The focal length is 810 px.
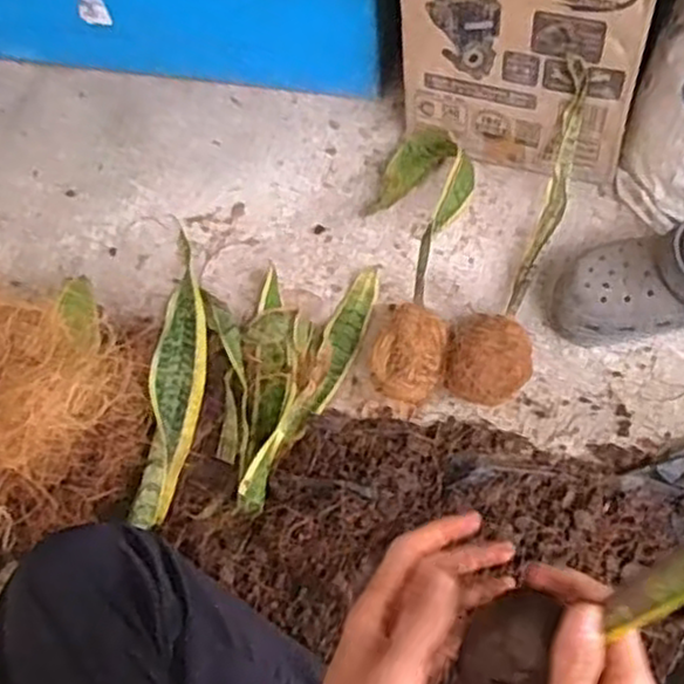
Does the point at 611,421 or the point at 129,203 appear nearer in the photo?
the point at 611,421

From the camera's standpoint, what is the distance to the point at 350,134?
3.213ft

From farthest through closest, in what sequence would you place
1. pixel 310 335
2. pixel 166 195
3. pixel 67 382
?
1. pixel 166 195
2. pixel 310 335
3. pixel 67 382

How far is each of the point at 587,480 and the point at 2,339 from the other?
55.4 centimetres

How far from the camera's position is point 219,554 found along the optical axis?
72.2 centimetres

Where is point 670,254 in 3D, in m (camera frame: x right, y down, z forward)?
(0.312, -0.082, 0.753)

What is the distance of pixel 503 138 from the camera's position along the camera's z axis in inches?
34.92

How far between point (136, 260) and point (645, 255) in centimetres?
54.2

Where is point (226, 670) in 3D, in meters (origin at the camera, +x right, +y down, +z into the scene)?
(-0.082, 0.237, 0.585)

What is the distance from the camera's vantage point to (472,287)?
852 millimetres

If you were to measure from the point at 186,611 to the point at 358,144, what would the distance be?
1.925 ft

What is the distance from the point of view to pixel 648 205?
849 millimetres

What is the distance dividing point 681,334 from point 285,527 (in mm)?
428

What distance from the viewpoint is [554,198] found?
0.841m

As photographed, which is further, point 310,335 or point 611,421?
point 310,335

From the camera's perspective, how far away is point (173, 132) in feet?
3.305

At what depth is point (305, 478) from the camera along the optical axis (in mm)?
743

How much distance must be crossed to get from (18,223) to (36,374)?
30.6 cm

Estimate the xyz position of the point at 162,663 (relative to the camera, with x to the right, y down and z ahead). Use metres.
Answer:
(-0.126, 0.228, 0.578)

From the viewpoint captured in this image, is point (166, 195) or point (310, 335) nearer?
point (310, 335)

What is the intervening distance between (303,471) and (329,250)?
0.871 ft

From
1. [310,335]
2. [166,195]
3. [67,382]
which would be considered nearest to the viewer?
[67,382]

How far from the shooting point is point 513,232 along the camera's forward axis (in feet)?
2.898
